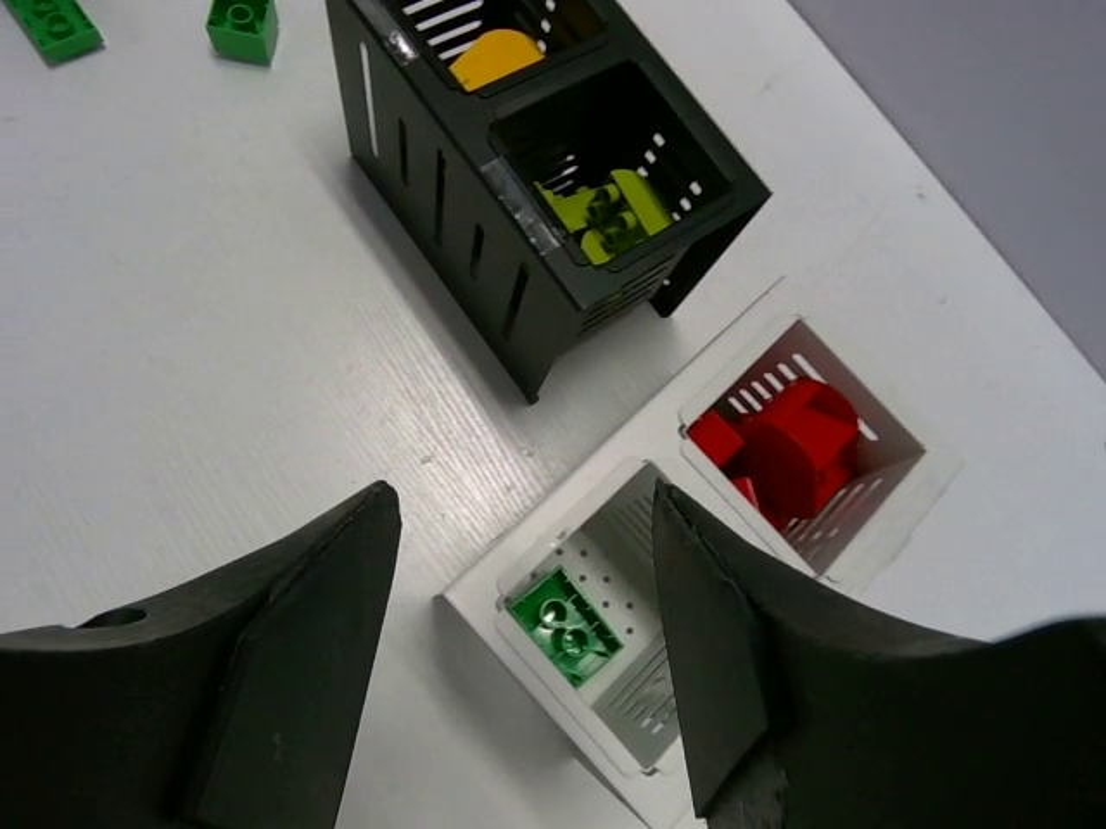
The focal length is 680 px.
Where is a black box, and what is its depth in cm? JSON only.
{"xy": [458, 159], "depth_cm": 27.4}
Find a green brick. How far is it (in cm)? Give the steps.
Location: (244, 26)
Edges: (208, 32), (277, 32)
Apparent size = 277 - 208 = 69 px
Actual size ≈ 3.8 cm
Depth = focal length · actual size / apparent size = 680 · 3.8 / 69 = 37.4 cm
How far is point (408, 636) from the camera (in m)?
0.338
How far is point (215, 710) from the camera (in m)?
0.070
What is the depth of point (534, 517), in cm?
23.4
